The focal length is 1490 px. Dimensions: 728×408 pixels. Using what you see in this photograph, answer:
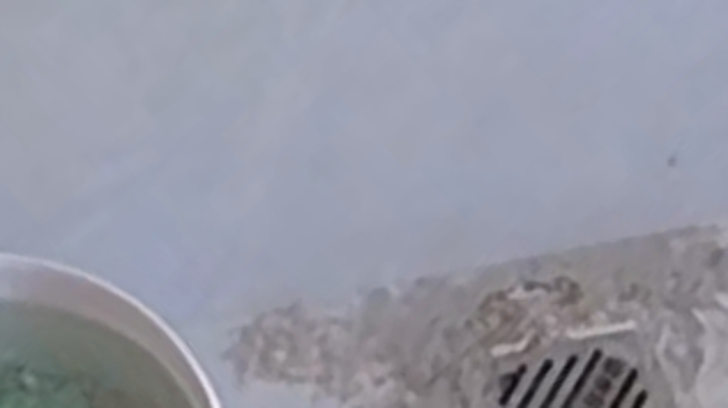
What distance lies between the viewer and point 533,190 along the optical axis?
798mm

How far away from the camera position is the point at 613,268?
0.84 m

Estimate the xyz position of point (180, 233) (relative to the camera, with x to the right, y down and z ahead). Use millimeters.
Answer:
(-90, 15, 725)

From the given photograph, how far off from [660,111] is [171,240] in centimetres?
25.6

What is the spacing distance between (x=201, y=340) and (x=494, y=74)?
22.5 cm

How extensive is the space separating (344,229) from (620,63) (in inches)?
6.42

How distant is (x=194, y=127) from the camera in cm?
67.3

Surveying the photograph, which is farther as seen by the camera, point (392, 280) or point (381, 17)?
point (392, 280)

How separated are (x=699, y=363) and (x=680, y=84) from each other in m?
0.16

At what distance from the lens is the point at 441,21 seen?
0.66 metres

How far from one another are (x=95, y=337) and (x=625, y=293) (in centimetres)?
33.7

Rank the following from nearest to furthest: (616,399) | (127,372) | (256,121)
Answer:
(127,372) → (256,121) → (616,399)

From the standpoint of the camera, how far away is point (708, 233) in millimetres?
855

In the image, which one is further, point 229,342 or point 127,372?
point 229,342

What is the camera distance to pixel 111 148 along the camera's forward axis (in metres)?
0.67

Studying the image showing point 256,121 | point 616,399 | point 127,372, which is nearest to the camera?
point 127,372

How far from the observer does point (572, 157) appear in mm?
783

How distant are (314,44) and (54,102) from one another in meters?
0.12

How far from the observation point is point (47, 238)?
27.12 inches

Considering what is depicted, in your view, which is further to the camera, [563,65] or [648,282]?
[648,282]

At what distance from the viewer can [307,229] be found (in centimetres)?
75.8

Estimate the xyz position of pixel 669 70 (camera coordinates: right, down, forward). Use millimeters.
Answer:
(149, -65, 741)

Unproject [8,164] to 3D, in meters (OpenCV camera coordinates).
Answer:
(-0.157, -0.017, 0.651)
